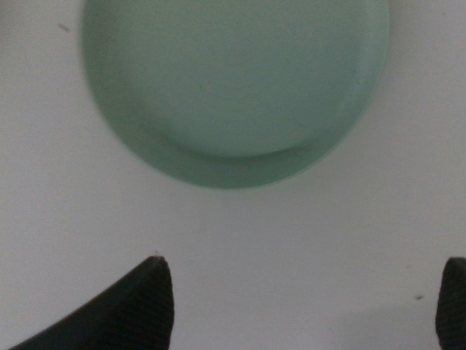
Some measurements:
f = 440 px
What's the spacing between the jaw tips and the green bowl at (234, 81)? Answer in centimeters. Number only.
18.6
